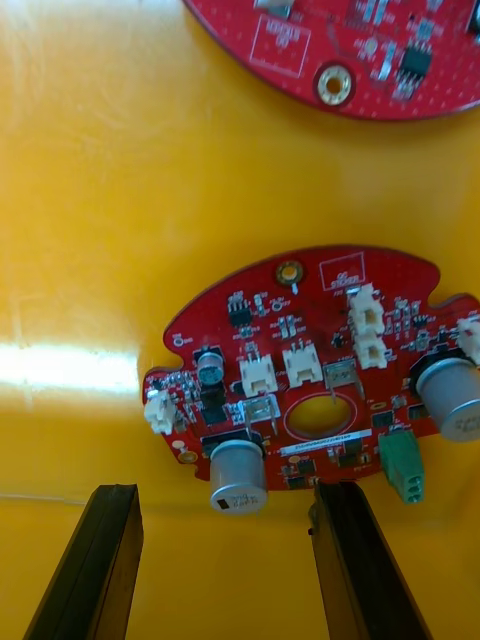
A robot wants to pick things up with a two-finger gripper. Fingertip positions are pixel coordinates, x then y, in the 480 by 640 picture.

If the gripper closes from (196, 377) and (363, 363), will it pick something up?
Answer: No

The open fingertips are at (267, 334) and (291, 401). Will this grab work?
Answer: Yes

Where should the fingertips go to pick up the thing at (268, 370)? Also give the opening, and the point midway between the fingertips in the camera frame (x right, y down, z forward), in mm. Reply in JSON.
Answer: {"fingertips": [[268, 320], [289, 412]], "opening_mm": 29, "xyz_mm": [12, 15, 98]}

